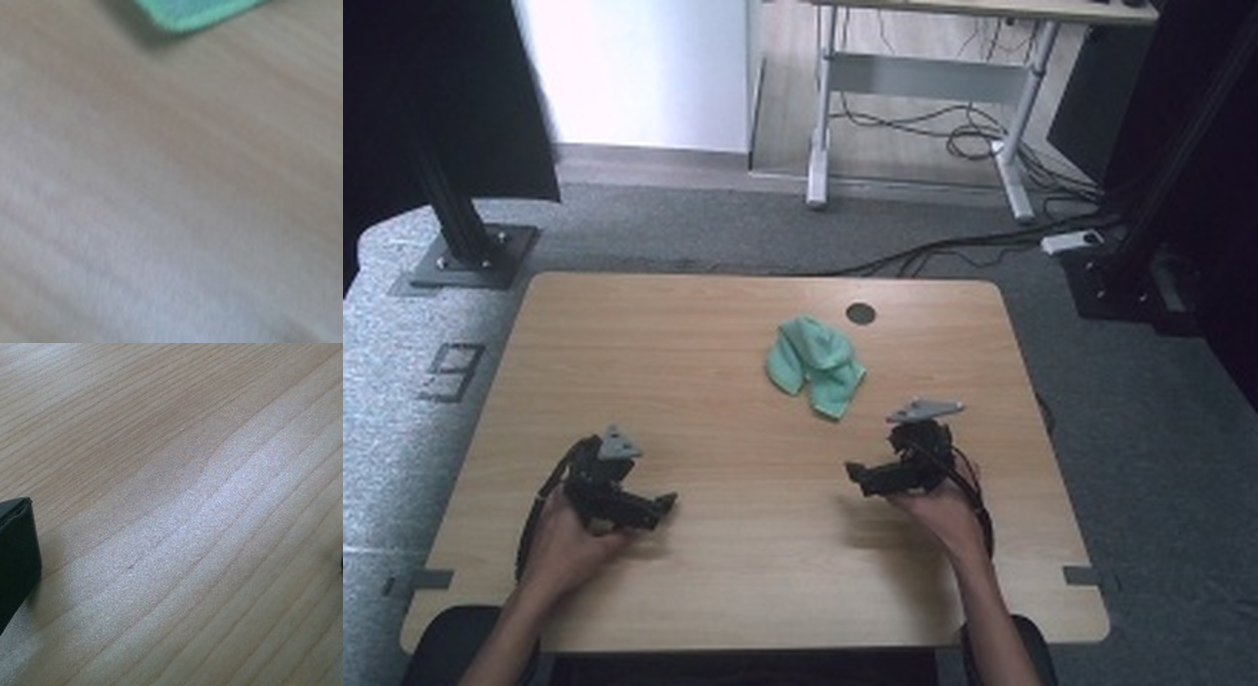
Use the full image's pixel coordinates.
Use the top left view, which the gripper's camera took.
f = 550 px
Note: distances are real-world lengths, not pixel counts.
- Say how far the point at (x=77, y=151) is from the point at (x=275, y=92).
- 0.059 metres.
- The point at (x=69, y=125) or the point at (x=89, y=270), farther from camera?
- The point at (x=69, y=125).
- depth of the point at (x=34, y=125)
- 0.154 metres.
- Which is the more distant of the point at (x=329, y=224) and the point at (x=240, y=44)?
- The point at (x=240, y=44).
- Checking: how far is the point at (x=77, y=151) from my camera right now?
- 0.151 metres.
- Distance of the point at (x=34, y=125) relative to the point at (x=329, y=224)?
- 0.083 metres.
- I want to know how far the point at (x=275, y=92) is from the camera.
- 0.165 metres.
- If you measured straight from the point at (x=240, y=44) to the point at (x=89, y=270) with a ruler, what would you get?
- 0.084 metres.
